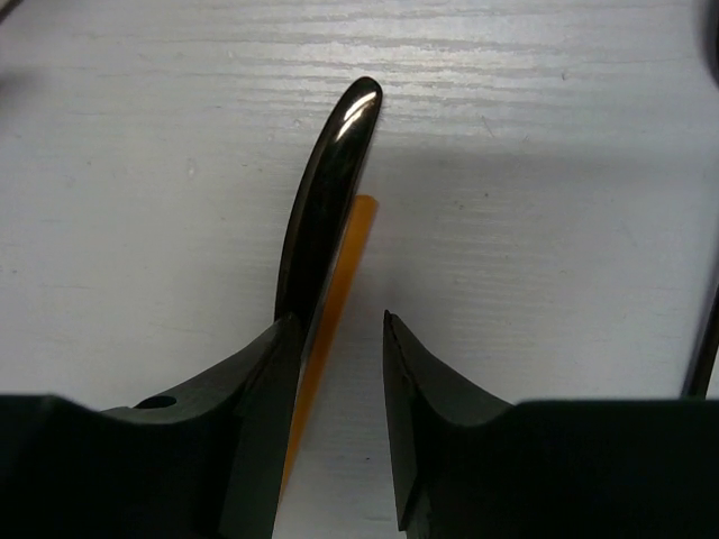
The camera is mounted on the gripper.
Judging by depth only, is the black utensil handle at pixel [326, 191] nearer to the viewer than the point at [346, 513]? True or false?
=> true
I'd like the distance from the camera to the orange-gold strip at pixel [343, 264].
=> approx. 15.1 cm
How far is the point at [284, 311] from where the picture was taken?
=> approx. 15.6 cm
What is the distance between the camera and the point at [212, 52]?
=> approx. 13.6 cm
Depth of the point at [176, 69] from the viewer?
=> approx. 13.8 cm
Give an estimate of the distance between the black utensil handle at pixel [326, 191] and the point at [212, 52].
=> approx. 5.6 cm
What's the camera depth reading for the point at [694, 212]?
=> approx. 13.6 cm
Say the depth of the point at [300, 124].
=> approx. 14.0 cm
